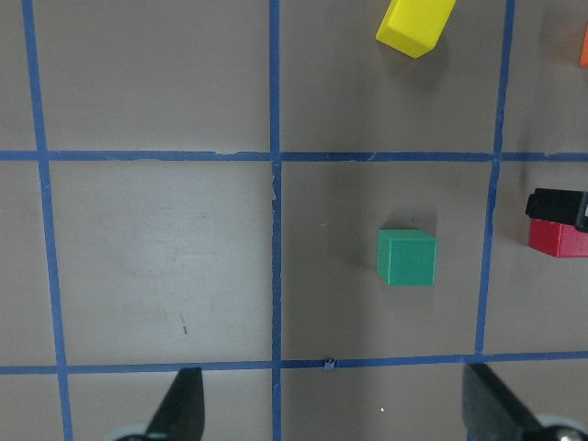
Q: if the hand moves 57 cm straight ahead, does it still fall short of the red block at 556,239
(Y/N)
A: N
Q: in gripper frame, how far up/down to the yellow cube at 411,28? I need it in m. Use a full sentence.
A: The up/down move of the end effector in its own frame that lines it up with the yellow cube at 411,28 is 0.207 m up.
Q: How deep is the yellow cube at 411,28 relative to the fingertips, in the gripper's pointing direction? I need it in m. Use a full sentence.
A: Counting only the direction the gripper points, the yellow cube at 411,28 is ahead of the jaw tips by 0.254 m.
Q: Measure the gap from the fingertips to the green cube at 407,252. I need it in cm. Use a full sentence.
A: Measured from the fingertips, the green cube at 407,252 is 28.3 cm away.
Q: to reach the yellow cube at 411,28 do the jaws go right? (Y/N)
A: Y
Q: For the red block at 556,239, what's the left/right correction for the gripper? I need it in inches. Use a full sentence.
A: Measured left/right from the fingertips, the red block at 556,239 sits 9.9 in right.
